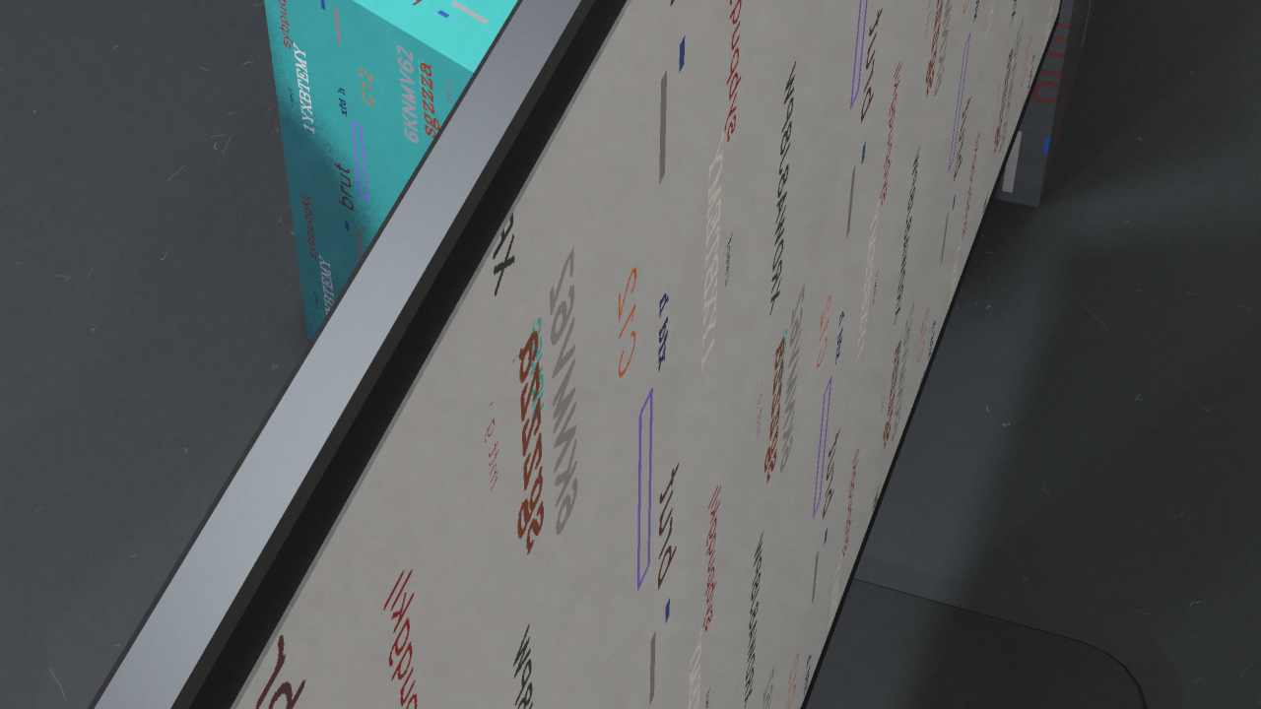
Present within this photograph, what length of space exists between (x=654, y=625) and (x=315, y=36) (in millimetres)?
373

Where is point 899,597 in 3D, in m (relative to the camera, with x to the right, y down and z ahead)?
(0.082, 0.074, 0.757)

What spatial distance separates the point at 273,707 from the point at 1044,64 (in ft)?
2.134

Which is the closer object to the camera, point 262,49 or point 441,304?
point 441,304

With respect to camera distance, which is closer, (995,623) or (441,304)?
(441,304)

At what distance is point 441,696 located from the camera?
28.3 centimetres

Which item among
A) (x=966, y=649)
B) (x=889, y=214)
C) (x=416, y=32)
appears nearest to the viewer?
(x=889, y=214)

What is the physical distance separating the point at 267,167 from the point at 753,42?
0.566 metres

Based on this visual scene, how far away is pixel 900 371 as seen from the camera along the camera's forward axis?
61.8 centimetres

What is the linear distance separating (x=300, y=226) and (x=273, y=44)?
0.074 metres

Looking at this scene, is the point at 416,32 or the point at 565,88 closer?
the point at 565,88

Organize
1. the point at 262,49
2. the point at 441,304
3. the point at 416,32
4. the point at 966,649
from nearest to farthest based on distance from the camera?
the point at 441,304
the point at 416,32
the point at 966,649
the point at 262,49

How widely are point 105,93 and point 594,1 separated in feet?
2.248

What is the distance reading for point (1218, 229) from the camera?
882mm

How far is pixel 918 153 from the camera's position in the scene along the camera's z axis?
1.805ft

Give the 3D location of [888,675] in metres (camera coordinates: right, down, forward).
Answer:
(0.076, 0.095, 0.737)

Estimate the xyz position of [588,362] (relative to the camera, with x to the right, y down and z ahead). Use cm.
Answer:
(-0.5, 0.1, 31.0)

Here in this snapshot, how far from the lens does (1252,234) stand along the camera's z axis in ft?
2.888

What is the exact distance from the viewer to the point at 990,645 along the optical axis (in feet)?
2.443

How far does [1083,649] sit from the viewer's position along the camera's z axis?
2.441 ft

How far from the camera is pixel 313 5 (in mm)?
719

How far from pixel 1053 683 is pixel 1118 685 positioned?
19mm

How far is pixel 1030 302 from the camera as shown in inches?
33.73
